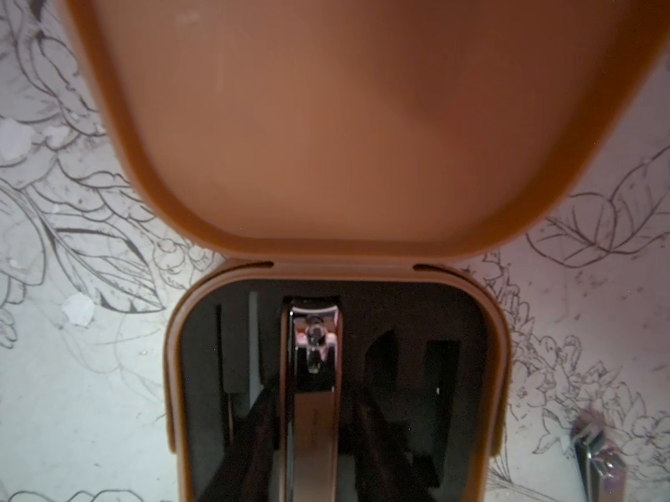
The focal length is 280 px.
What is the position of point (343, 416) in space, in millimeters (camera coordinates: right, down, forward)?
(2, 51, 95)

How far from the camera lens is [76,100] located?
0.085 metres

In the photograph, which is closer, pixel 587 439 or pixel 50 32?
pixel 50 32

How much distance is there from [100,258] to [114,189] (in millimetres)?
24

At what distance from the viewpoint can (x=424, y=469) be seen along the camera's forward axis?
0.108 metres

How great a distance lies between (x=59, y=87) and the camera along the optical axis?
0.274 ft

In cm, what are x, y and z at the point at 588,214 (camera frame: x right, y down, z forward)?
(9.0, -1.2, 10.8)

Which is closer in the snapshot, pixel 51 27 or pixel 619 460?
pixel 51 27

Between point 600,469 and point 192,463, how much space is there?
0.497 feet

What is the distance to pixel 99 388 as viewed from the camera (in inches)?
4.09

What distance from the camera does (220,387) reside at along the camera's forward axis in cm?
8.8

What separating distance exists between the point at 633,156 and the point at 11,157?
21.2 cm

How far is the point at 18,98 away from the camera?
8.3cm

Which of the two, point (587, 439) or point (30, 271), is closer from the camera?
point (30, 271)

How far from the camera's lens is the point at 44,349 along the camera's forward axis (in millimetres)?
99

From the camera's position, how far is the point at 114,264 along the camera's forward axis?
96mm

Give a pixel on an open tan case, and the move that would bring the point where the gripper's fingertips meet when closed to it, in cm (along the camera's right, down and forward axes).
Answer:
[175, 369], offset (-4.2, -1.5, -1.3)

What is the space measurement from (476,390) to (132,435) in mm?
132

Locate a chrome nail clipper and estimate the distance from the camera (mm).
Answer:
[313,347], 84 mm
